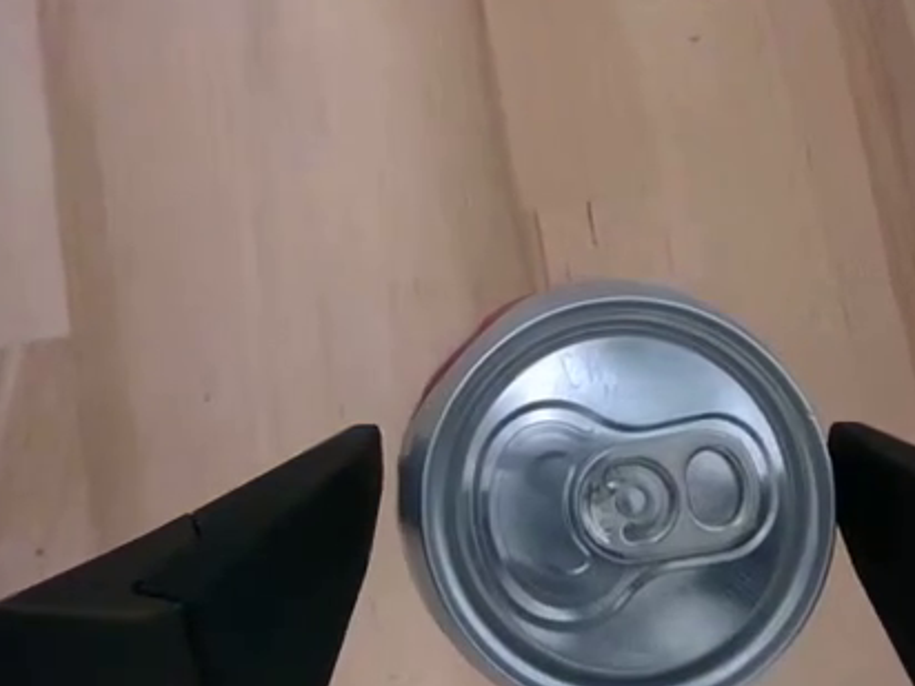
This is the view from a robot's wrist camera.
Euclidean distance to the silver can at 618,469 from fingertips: 1.5 centimetres
